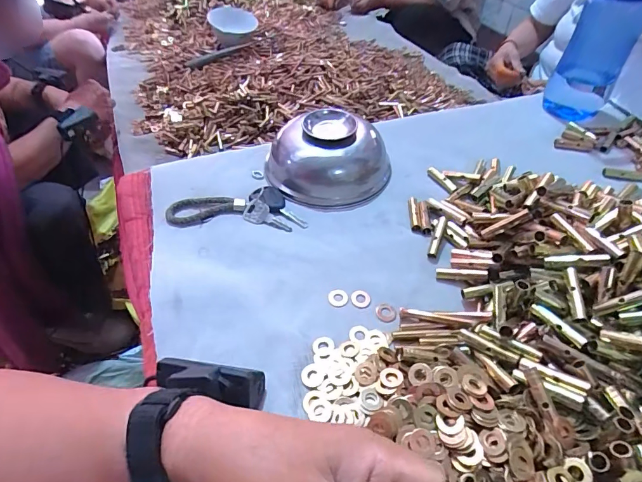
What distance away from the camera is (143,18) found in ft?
4.233

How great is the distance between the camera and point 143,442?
0.203 meters

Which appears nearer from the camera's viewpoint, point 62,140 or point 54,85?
point 62,140

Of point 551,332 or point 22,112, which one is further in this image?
point 22,112

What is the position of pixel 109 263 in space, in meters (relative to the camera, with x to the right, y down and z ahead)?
(-0.552, 0.059, 1.050)

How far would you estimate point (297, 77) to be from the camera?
0.968 meters

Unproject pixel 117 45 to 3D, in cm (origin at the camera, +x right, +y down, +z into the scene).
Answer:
(-59.5, -56.9, 117.5)

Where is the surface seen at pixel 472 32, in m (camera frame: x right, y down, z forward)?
(0.702, -0.965, 1.859)

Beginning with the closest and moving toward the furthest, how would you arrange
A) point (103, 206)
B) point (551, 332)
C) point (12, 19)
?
point (551, 332), point (12, 19), point (103, 206)

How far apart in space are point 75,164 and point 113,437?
1255 millimetres

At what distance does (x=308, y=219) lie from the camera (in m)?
0.416

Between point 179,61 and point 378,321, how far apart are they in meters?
0.997

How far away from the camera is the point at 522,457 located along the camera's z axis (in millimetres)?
239

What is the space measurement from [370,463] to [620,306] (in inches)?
8.58

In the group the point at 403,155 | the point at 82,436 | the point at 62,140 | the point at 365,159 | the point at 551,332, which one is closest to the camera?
the point at 82,436

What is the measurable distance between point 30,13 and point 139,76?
0.293m

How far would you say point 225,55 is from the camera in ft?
3.638

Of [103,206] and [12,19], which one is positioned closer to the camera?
[12,19]

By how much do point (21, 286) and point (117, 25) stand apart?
0.862 metres

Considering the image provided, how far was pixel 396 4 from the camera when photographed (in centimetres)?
168.7

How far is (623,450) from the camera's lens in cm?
22.3

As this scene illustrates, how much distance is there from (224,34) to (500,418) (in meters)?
1.188

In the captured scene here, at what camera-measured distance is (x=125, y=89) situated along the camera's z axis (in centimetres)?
103.6
